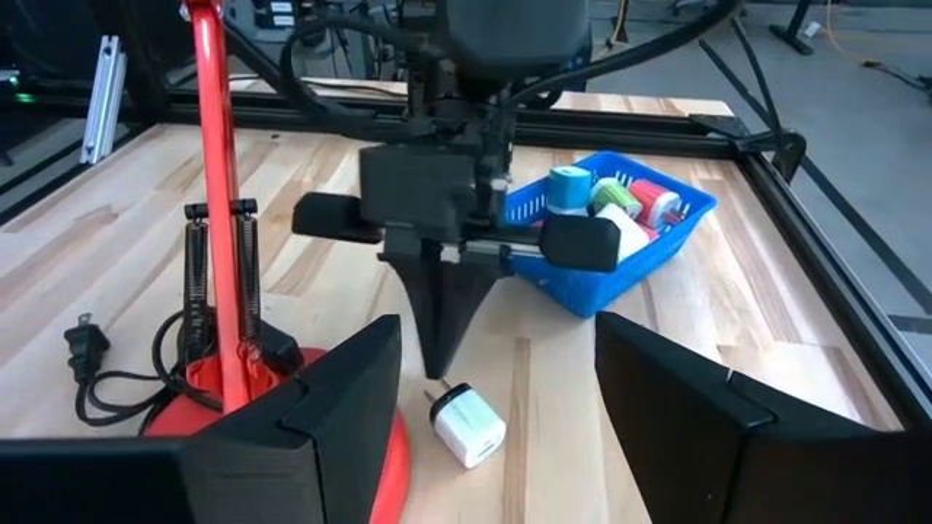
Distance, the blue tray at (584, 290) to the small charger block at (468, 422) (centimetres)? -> 13.6 cm
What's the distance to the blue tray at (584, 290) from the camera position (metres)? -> 0.344 m
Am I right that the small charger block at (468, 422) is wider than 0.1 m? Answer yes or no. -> No
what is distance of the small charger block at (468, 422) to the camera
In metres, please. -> 0.263 m
